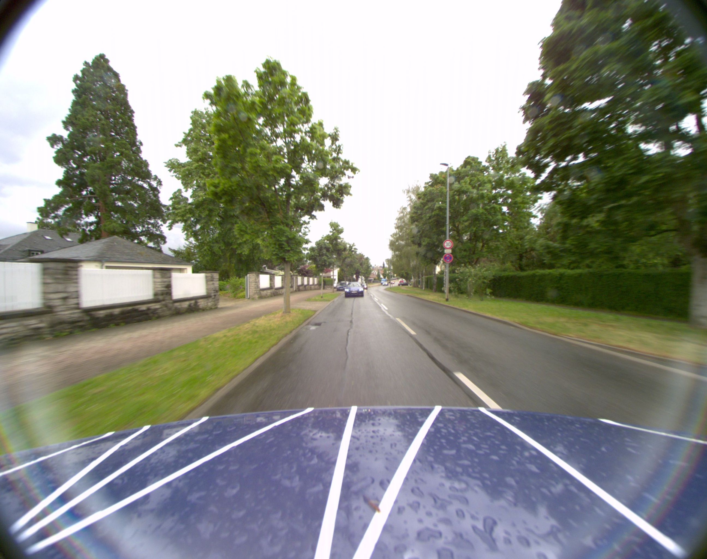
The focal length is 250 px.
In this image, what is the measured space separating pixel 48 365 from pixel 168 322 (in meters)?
4.92

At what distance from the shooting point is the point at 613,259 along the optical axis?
7.00 metres

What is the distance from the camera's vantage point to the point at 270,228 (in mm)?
9555

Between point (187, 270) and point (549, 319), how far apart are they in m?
23.2

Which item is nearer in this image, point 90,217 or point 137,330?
point 137,330

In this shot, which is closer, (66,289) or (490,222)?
(66,289)

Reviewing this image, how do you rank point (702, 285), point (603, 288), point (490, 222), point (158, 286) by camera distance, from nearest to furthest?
point (702, 285) < point (158, 286) < point (603, 288) < point (490, 222)

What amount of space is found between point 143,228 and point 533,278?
140 ft

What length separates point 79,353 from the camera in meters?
5.23

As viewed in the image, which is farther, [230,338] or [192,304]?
[192,304]

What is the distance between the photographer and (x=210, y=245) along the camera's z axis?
2532 centimetres

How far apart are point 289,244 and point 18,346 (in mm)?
6964

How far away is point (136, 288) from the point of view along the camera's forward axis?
8530 millimetres

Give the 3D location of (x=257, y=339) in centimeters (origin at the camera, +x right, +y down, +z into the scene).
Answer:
(-265, 156, 676)

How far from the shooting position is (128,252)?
54.0 ft

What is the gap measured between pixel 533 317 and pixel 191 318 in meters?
14.0

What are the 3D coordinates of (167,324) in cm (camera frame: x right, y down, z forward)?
(-659, 149, 875)

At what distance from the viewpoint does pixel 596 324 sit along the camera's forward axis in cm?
869

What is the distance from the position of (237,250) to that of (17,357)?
22.8 metres

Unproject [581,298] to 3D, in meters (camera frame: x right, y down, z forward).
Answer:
(13.61, 0.98, 14.92)

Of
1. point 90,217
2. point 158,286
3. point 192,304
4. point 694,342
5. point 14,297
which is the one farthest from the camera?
point 90,217

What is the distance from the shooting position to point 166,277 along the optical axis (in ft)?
31.2

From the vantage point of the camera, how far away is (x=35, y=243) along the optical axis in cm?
2787
